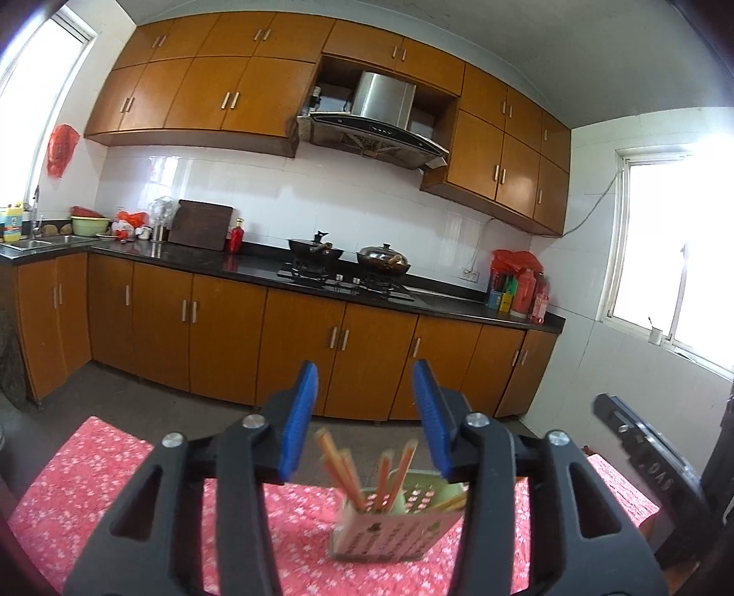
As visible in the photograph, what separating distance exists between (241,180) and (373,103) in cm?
97.9

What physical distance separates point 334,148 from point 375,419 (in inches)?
68.80

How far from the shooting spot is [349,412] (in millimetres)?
1516

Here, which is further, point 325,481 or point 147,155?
point 147,155

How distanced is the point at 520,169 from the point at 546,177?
0.912 feet

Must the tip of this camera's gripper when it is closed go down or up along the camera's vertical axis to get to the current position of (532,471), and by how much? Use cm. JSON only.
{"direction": "down", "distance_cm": 2.1}

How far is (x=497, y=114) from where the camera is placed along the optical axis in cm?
148.4

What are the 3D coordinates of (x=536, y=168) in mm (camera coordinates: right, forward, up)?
(1254, 1630, 961)

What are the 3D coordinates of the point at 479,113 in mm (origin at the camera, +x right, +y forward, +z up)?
(748, 1459, 1231)

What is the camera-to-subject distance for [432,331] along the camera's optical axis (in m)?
1.49

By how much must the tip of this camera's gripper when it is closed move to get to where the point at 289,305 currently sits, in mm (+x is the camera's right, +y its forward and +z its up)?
(-362, 1171, 8)

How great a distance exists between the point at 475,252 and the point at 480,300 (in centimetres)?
39.1

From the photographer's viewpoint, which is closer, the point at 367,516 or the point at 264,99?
the point at 367,516

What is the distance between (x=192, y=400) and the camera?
51.00 inches

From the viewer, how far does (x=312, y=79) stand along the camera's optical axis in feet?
4.09

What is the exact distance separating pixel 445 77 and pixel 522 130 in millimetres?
682

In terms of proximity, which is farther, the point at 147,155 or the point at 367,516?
the point at 147,155

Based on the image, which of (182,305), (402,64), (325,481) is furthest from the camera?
(402,64)

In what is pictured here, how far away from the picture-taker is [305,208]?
1757 mm

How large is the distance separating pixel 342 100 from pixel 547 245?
1.95 metres

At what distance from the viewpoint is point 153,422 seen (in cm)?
100.3

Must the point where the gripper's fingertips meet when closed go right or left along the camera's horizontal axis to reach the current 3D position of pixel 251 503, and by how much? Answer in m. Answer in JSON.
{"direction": "left", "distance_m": 0.028}

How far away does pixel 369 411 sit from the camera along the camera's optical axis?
1541 millimetres

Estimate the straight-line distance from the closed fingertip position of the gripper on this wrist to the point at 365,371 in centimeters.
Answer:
137.8

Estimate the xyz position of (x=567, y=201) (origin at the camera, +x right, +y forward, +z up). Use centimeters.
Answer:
(162.7, 174.7, 79.1)

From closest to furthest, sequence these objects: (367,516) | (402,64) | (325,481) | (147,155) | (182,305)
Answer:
(367,516)
(325,481)
(182,305)
(402,64)
(147,155)

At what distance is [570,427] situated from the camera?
1.41 metres
